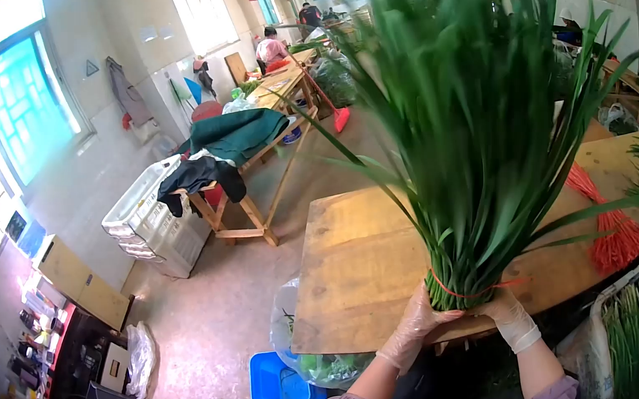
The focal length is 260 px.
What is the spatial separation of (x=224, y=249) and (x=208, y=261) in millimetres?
143

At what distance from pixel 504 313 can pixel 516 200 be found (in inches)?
10.98

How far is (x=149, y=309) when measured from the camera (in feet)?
4.612

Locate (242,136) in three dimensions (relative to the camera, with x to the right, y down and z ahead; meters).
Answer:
(-0.408, -0.328, 1.289)

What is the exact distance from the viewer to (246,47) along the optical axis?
13.377ft

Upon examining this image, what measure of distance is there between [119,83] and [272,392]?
2610mm

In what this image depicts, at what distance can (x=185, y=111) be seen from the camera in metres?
2.332

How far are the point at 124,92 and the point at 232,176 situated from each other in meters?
1.767

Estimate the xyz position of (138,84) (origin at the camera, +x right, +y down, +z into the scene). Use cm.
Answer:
(-183.9, -113.3, 191.0)

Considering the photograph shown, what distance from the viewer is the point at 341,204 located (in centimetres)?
70.8

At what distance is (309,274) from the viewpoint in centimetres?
58.9

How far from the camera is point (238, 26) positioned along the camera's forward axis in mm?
3916

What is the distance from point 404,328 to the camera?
1.252ft

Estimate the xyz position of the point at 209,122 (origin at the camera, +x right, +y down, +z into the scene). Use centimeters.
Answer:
(-60.5, -41.4, 126.2)

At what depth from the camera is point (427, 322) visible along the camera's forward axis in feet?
1.198

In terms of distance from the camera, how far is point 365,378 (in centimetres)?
33.9

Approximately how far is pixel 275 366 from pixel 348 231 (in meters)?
0.751
